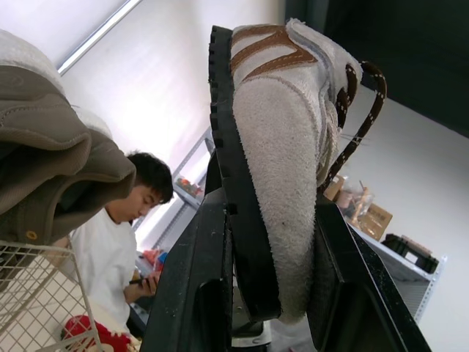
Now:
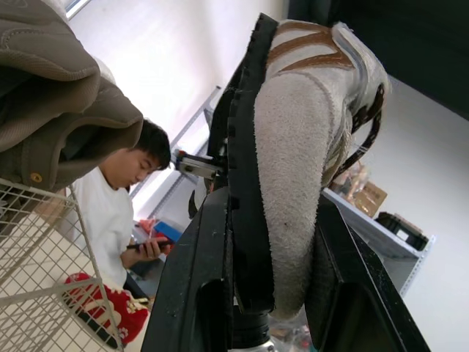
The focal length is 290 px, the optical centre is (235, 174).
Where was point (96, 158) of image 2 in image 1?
[91, 210]
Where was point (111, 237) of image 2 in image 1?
[113, 273]
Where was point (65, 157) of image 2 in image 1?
[62, 208]
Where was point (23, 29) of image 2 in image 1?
[18, 107]
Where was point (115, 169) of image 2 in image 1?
[118, 204]
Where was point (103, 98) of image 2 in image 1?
[96, 154]
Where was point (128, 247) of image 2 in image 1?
[131, 282]
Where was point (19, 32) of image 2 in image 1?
[14, 111]
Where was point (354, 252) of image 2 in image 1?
on the gripper
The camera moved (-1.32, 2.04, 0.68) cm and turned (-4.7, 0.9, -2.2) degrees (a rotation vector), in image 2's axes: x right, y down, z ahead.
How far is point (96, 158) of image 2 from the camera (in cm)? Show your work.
Same point in image 1: (91, 210)
Lens distortion: small
Without the rotation = (91, 210) rotated by (4.7, -0.9, 2.2) degrees = (85, 181)
Parallax in y = 181 - 158 = 23 px
Pixels from centre = 181 - 174 = 7 px
Depth = (focal length * move down - pixels from centre * move ahead) / parallax = (290 * 2.04 - 7 * 0.68) / 23 = (591.6 - 4.76) / 23 = 586.84 / 23 = 25.5 cm
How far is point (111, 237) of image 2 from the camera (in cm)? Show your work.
Same point in image 1: (113, 273)
Lens distortion: small
Without the rotation = (113, 273) rotated by (4.7, -0.9, 2.2) degrees = (107, 243)
Parallax in y = 243 - 237 = 6 px, too small to triangulate
Estimated depth ≈ 96.5 cm
